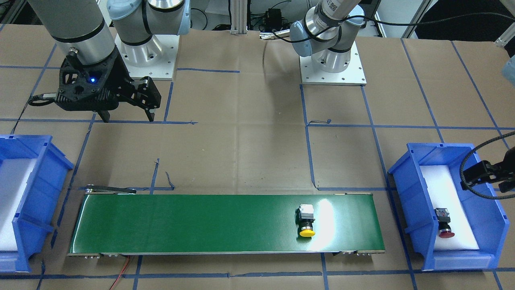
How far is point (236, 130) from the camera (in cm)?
95.7
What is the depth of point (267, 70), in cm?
110.3
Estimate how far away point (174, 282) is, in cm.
71.9
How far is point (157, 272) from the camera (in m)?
0.729
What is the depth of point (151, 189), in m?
0.840
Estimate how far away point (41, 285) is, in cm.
70.3
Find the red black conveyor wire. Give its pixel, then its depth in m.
(128, 256), 0.726 m
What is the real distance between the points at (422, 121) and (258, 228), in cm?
73.3
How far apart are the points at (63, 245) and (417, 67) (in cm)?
138.1
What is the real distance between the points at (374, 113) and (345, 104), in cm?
11.1
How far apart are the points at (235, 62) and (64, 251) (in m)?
0.831
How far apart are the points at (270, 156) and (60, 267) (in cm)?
64.7
